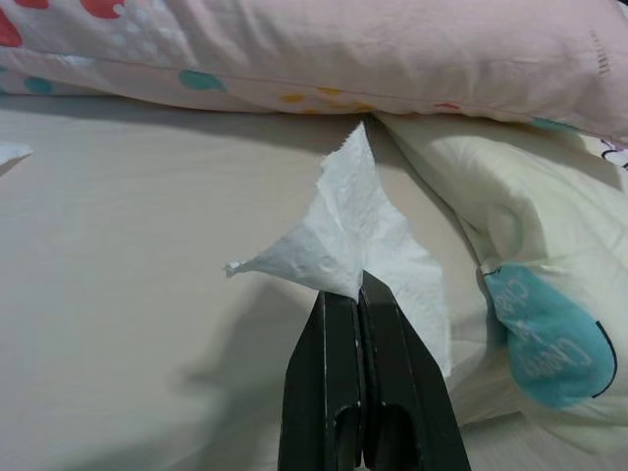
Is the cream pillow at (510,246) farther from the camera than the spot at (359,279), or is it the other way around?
cream pillow at (510,246)
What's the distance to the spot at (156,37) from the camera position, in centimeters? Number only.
24.5
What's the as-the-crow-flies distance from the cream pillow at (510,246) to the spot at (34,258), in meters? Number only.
0.277
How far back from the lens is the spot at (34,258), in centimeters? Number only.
21.3
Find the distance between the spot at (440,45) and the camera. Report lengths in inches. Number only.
9.9
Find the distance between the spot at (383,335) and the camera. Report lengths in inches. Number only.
3.1
